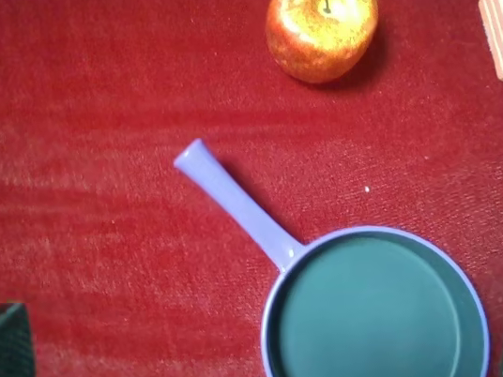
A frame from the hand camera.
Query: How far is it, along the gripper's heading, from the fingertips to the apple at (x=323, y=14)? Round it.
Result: 28 centimetres.
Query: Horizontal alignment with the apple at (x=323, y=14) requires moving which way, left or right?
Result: Right.
